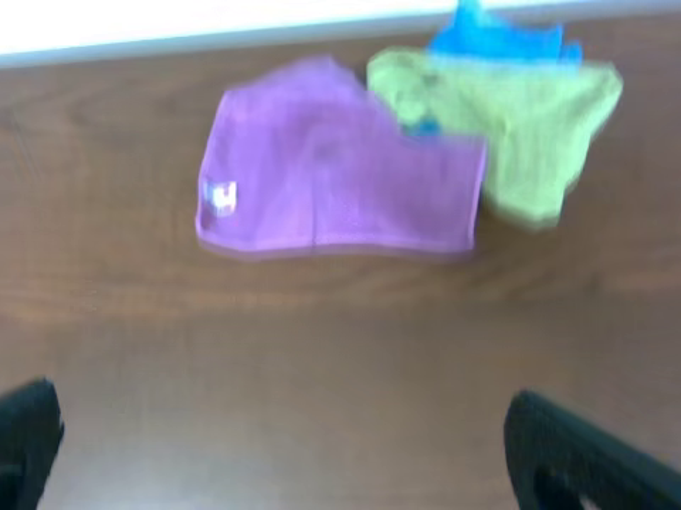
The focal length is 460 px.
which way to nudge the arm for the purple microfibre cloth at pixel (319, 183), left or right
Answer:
right
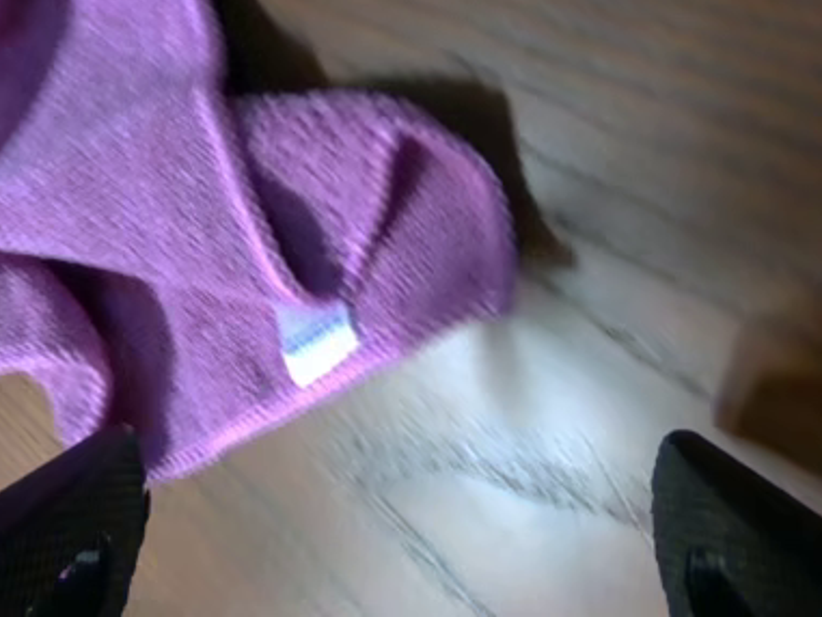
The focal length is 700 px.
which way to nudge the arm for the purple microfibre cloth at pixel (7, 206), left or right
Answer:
left
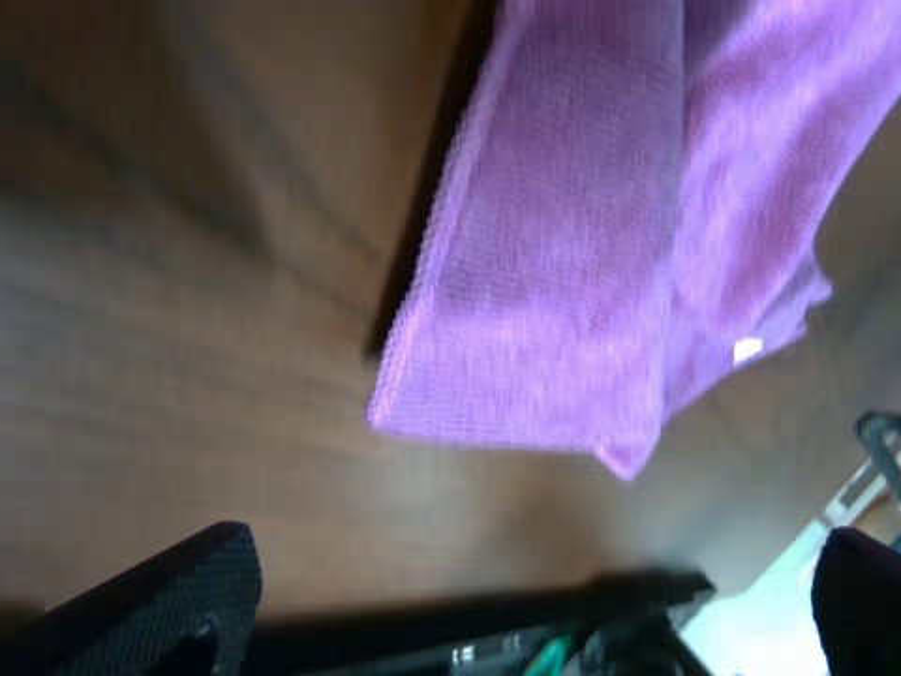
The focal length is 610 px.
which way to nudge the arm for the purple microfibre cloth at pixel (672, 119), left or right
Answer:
right
